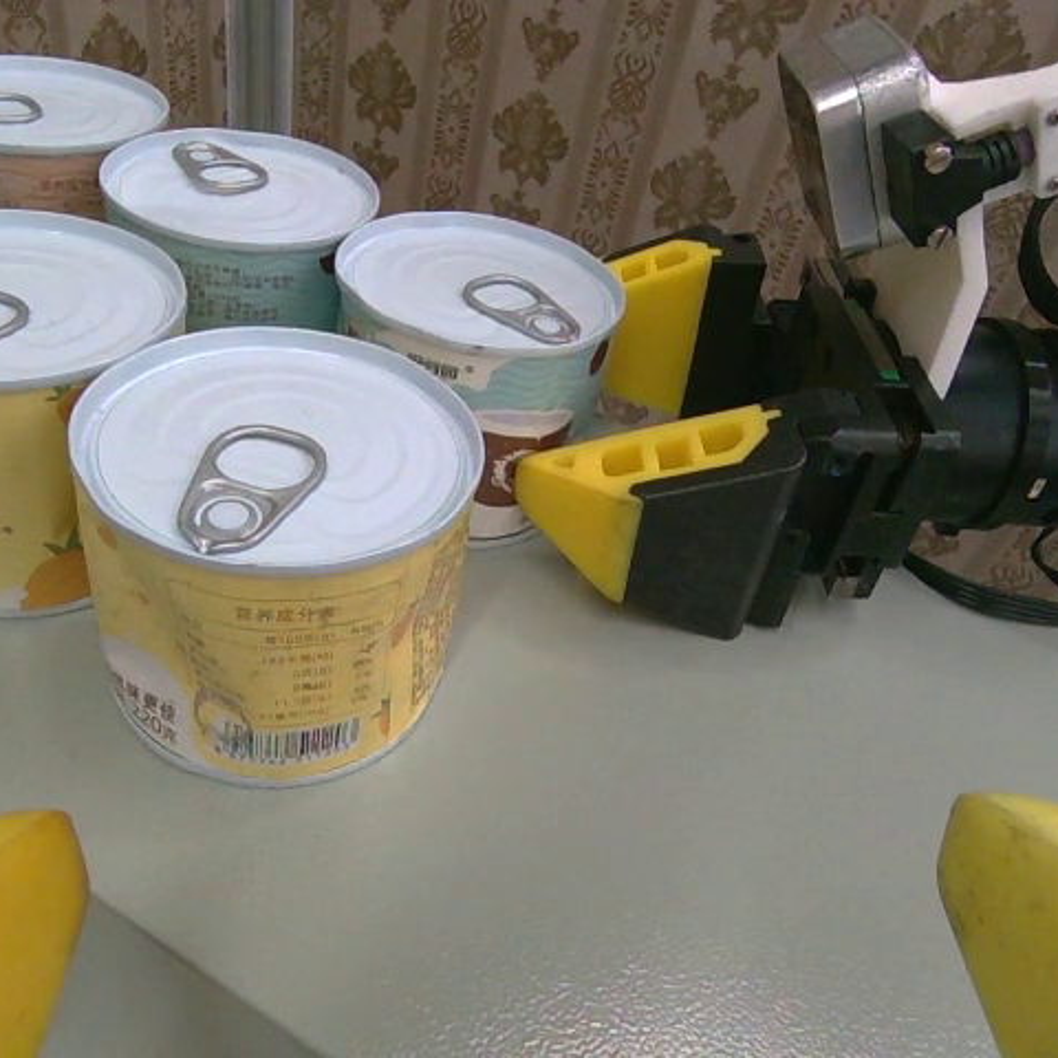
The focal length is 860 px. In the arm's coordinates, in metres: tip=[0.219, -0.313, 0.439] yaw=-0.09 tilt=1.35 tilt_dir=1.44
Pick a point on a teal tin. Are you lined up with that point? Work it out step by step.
Teal tin: pixel (254, 210)
Where the gripper would land if it went straight down: below the image
Error right in the image ≈ -0.067 m
Error up in the image ≈ 0.184 m
Image right, in the arm's axes = (cos(yaw), sin(yaw)) = (cos(-0.09), sin(-0.09)) = (0.996, -0.090)
Image up, in the arm's axes = (-sin(yaw), cos(yaw)) = (0.090, 0.996)
Move = error right × image right + error up × image up = -0.067 × (0.996, -0.090) + 0.184 × (0.090, 0.996) = (-0.050, 0.189) m
New position = tip + move = (0.219, -0.313) + (-0.050, 0.189) = (0.169, -0.124) m
Distance to move = √((-0.050)² + 0.189²) = 0.196 m
Lined up (within 0.02 m)? 0.196 ≥ 0.02, so no
